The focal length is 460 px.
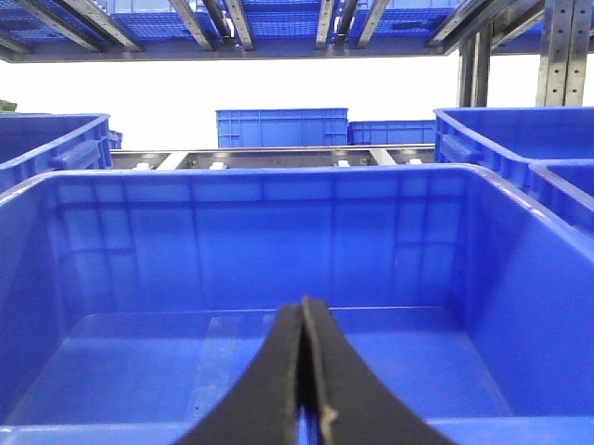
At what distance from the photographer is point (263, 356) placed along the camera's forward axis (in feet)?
0.288

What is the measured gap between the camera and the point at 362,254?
18.71 inches

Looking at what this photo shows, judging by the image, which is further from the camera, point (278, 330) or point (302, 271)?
point (302, 271)

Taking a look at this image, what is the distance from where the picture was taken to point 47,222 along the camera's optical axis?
0.434 metres

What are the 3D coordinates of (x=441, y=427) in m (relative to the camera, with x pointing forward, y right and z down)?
(0.152, 0.049, 0.071)

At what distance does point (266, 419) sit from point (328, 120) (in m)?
1.472

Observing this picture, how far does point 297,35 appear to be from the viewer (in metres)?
2.011

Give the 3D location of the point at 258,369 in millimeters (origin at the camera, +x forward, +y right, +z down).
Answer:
(83, -6, 28)

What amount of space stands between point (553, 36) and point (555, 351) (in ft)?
4.052

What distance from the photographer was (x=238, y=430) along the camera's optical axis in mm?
64

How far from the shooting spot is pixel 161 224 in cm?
46.0

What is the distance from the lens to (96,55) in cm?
204.4

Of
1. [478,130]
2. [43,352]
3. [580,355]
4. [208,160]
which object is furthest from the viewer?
[208,160]

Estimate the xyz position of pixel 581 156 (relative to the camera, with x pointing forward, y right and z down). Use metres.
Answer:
(0.789, 0.492, -0.095)

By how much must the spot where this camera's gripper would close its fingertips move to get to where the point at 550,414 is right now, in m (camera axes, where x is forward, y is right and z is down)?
(0.198, 0.172, 0.107)

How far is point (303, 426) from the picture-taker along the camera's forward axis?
9.8cm

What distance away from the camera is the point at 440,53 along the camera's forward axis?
2.087 m

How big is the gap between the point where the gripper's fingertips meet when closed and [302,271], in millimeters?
366

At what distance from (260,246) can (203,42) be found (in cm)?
170.2

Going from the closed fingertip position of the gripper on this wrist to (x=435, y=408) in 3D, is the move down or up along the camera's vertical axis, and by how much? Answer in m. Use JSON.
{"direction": "down", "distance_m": 0.129}

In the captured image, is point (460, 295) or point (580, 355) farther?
point (460, 295)

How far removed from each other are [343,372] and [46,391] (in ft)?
1.325

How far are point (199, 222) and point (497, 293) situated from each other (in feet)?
0.927

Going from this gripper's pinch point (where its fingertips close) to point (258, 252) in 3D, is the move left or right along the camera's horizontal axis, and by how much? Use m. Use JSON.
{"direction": "left", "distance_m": 0.040}

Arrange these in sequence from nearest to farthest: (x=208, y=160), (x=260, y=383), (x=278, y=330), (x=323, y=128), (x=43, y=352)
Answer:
(x=260, y=383)
(x=278, y=330)
(x=43, y=352)
(x=208, y=160)
(x=323, y=128)

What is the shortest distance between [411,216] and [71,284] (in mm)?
352

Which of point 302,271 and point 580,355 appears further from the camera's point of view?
point 302,271
